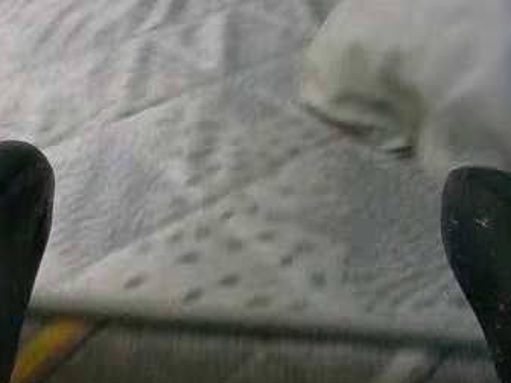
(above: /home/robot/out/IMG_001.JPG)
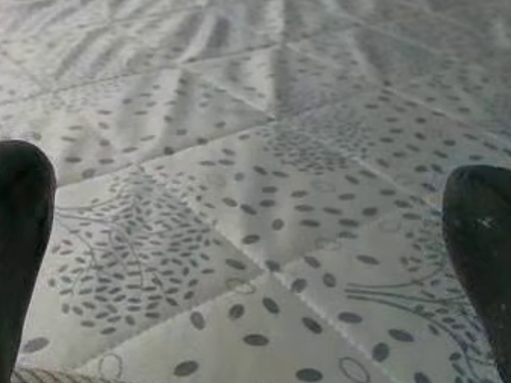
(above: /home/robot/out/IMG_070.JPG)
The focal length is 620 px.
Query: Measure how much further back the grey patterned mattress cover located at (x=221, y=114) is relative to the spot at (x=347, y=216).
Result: around 77 millimeters
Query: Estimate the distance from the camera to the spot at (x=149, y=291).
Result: around 243 millimeters
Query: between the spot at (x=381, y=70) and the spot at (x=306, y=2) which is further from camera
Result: the spot at (x=306, y=2)
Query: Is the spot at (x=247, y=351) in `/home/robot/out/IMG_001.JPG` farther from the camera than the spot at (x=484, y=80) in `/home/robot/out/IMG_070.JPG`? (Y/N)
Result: N
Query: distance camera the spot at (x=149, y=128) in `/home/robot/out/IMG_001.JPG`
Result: around 372 millimeters
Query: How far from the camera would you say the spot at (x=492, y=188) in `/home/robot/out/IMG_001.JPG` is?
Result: around 91 millimeters
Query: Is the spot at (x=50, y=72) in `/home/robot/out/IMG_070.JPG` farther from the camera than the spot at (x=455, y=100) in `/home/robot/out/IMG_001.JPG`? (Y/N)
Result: Y
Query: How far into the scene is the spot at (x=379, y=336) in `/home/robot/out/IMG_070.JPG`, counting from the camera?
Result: around 237 millimeters
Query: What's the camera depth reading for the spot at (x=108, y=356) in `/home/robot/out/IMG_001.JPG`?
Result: around 264 millimeters
